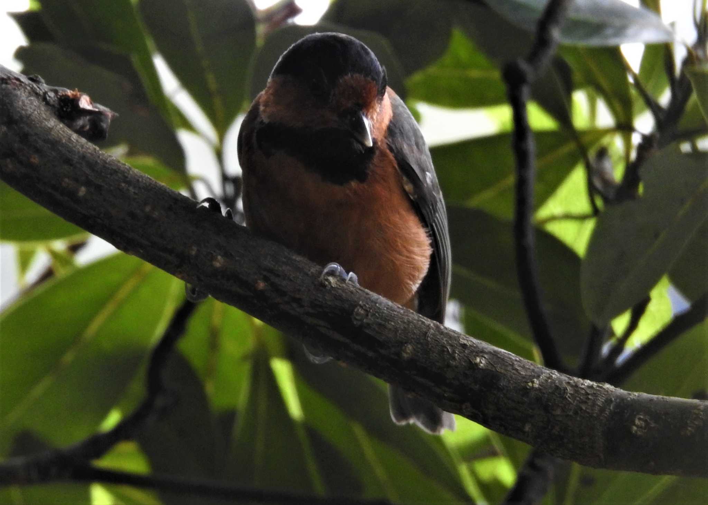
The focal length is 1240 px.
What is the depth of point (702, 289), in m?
0.358
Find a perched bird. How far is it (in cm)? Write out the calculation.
Location: (348, 183)
Opposite edges: (291, 47), (453, 426)
Span in pixels = √((453 - 291)² + (426 - 47)²) = 412 px
True span ≈ 11.2 cm
Depth = focal length × true span / span in pixels = 1240 × 11.2 / 412 = 33.7 cm
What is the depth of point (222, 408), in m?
0.430
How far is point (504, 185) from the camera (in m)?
0.410
